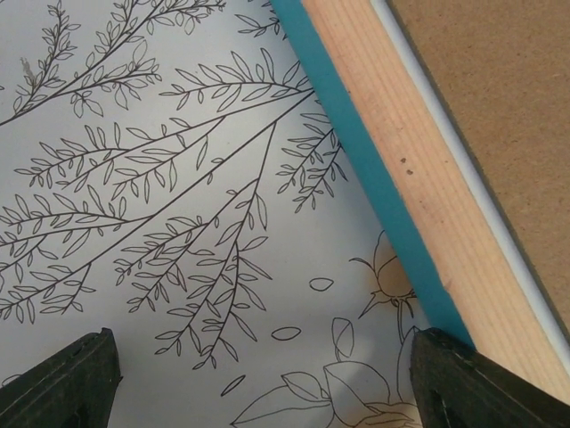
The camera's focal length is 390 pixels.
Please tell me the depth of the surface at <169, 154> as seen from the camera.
0.102 m
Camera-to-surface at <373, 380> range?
0.099 m
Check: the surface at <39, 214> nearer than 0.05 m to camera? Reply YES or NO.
NO
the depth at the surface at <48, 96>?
0.101 m
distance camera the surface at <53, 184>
0.099 m
